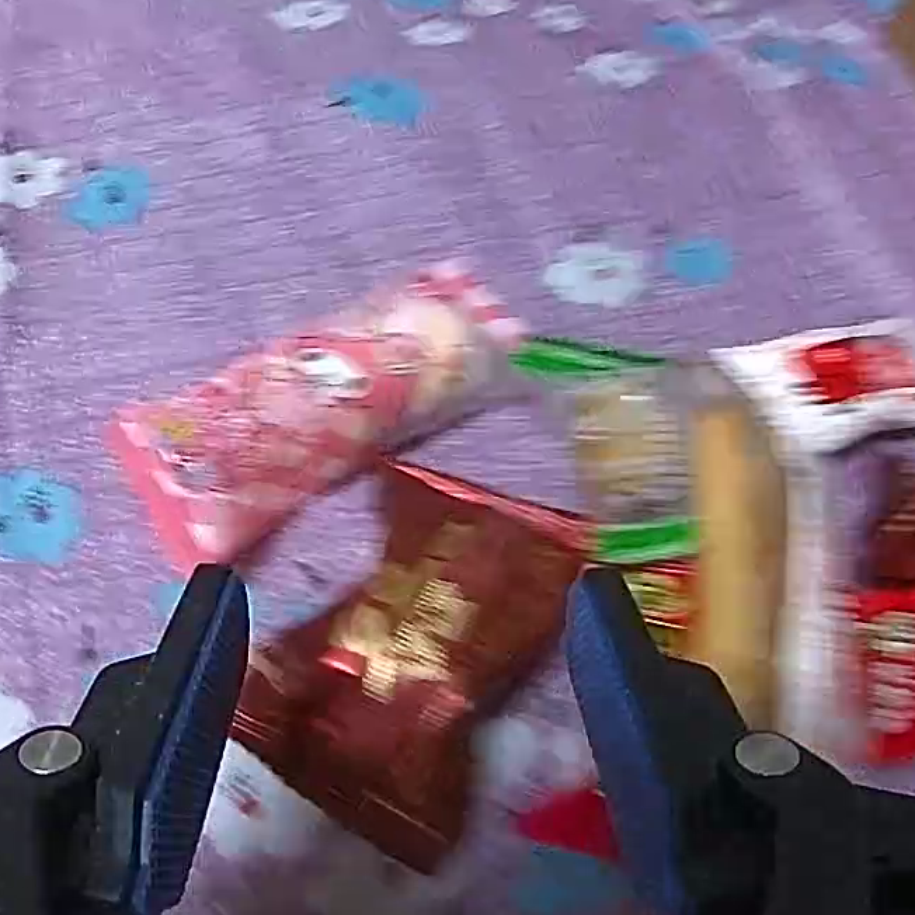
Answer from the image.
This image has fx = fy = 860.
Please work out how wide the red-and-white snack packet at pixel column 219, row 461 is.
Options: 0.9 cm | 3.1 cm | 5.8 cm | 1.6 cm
3.1 cm
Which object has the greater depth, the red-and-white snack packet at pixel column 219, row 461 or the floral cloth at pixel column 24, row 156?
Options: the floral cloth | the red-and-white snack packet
the floral cloth
